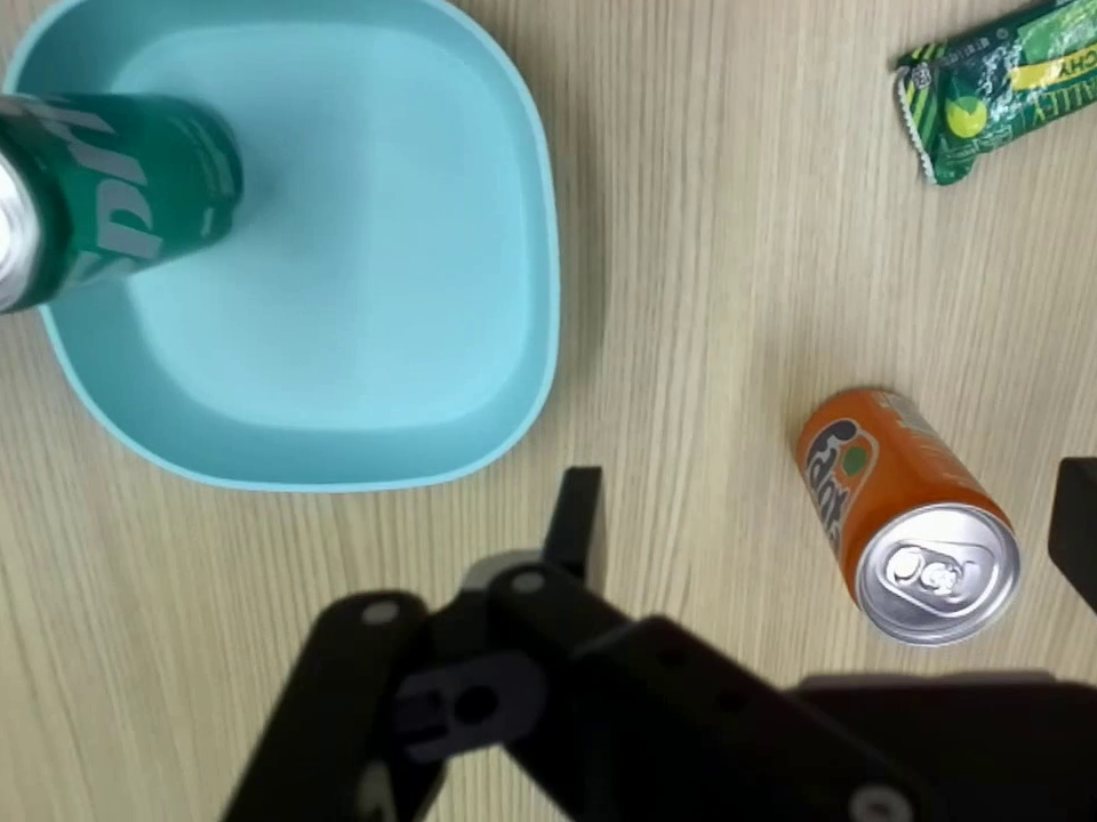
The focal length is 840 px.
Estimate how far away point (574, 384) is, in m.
0.35
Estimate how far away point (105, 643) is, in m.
0.39
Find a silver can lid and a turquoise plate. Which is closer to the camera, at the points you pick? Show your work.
Silver can lid: at (942, 557), depth ≈ 26.5 cm
Turquoise plate: at (317, 361), depth ≈ 34.2 cm
Comparison: 26.5 < 34.2
Closer: silver can lid
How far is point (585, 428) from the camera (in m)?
0.36
